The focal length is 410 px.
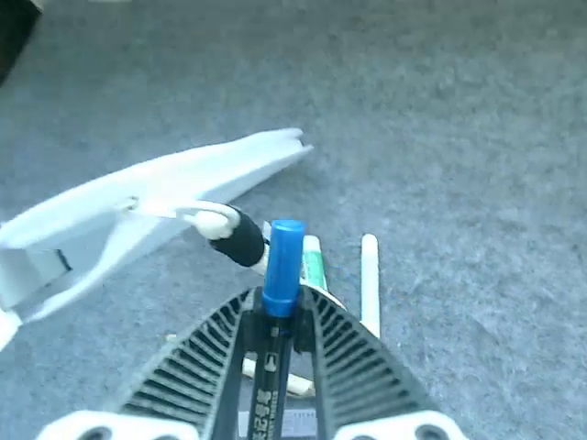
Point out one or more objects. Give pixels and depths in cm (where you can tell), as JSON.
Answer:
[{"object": "pouch", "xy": [156, 203]}, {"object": "marker", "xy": [280, 266], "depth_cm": 12.1}]

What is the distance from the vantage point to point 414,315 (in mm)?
277

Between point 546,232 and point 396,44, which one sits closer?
point 546,232

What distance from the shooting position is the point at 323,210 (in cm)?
33.1

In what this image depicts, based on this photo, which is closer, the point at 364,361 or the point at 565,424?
the point at 364,361

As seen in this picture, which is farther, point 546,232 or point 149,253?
point 149,253

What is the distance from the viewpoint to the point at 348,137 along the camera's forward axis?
34.9cm

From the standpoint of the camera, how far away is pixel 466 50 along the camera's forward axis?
13.41 inches

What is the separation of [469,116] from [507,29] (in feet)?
0.282

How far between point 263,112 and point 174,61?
15.4 centimetres

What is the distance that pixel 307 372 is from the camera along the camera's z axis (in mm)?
287

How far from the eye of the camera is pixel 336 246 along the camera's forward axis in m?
0.316

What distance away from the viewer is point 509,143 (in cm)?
29.9

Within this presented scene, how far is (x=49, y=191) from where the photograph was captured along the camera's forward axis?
467 mm

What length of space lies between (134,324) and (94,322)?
1.79 inches

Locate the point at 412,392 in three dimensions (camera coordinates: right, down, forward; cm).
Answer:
(2.2, 3.6, 8.7)

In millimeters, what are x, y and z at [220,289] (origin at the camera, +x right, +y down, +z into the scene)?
(-69, 56, 339)

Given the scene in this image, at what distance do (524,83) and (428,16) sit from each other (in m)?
0.109
